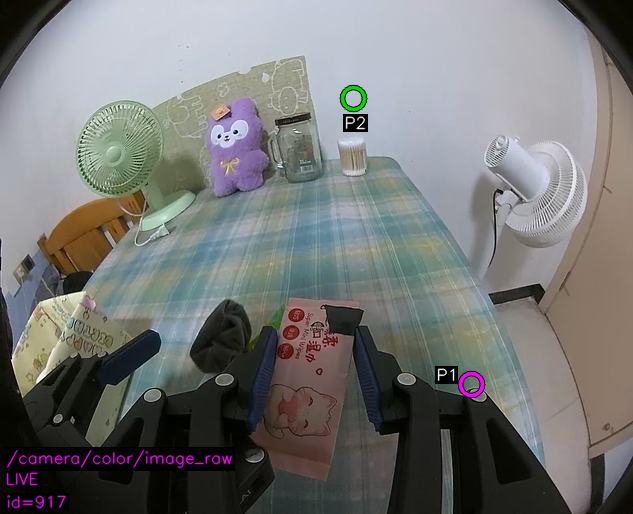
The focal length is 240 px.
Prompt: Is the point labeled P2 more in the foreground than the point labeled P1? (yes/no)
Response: No

